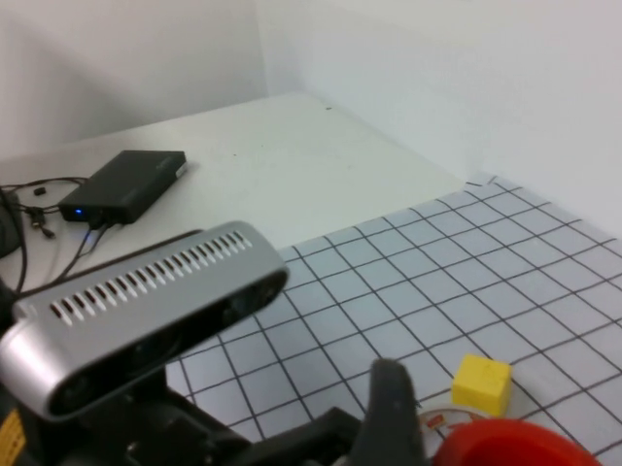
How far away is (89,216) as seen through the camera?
2.590ft

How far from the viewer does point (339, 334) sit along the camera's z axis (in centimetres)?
53.6

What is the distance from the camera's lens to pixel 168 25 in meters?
1.195

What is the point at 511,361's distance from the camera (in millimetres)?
495

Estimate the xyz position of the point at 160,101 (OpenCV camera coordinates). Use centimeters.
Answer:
(-30.4, -29.8, 125.9)

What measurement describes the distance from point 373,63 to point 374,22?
6.0 cm

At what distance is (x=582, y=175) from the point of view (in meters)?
0.612

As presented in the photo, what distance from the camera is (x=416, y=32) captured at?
78.8 centimetres

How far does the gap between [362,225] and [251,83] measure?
0.735 m

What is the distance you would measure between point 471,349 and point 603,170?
0.776 ft

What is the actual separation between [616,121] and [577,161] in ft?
0.212

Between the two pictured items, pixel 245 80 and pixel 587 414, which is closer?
pixel 587 414

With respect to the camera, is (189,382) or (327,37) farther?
(327,37)

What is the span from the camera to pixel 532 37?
2.011ft

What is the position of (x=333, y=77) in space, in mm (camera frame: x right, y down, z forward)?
(54, -290, 1041)

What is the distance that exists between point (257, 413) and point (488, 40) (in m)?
0.487

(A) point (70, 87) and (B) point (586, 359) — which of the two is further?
(A) point (70, 87)

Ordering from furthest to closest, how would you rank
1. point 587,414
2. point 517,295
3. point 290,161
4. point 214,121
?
point 214,121 → point 290,161 → point 517,295 → point 587,414

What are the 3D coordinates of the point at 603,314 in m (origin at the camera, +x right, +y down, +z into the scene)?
(0.270, 0.067, 0.534)

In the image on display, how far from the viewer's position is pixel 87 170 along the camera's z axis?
0.956m

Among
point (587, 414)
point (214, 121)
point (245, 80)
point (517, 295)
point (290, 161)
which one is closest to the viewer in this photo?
point (587, 414)

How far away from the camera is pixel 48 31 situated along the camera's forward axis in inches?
43.47

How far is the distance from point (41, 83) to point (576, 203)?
0.982 meters
